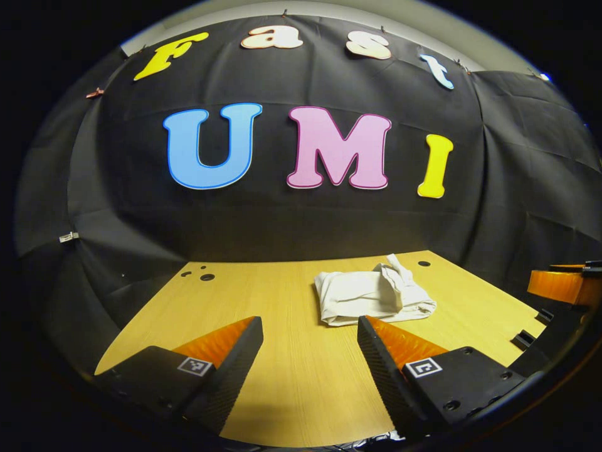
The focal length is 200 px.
The image puts the trousers at (372,297) at a depth of 45 cm.
In the comparison between point (169,175) and the pale wood-grain desk at (288,375), the closer to the camera is the pale wood-grain desk at (288,375).
The camera sees point (214,279) at a depth of 62 cm.
Depth comparison of point (317,357) and point (315,272): the farther is point (315,272).
The camera sees point (475,210) at a depth of 71 cm.
The image puts point (322,250) at a depth of 75 cm.
